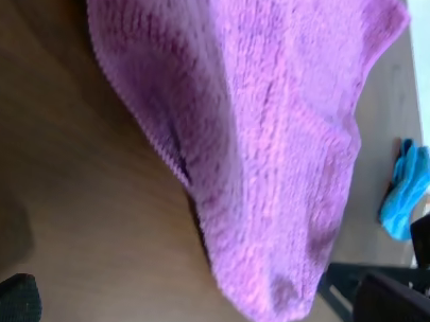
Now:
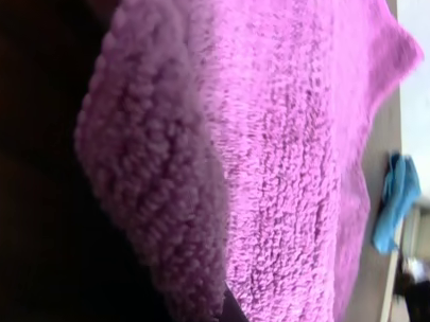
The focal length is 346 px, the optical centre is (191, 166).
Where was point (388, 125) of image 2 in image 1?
[401, 113]
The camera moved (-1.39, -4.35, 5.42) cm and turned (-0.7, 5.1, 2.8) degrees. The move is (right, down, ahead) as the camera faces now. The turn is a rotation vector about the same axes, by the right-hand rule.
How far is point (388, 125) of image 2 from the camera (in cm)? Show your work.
Same point in image 1: (401, 113)
Lens distortion: small
Without the rotation = (401, 113) rotated by (0.7, -5.1, -2.8) degrees = (359, 102)
Shift in x = 359 - 388 = -29 px
Pixels from centre = 359 - 191 = 168 px
Depth = (focal length * move right - pixels from centre * move ahead) / shift = (346 * (-1.39) - 168 * 5.42) / (-29) = (-480.94 - 910.56) / (-29) = -1391.5 / (-29) = 48.0 cm
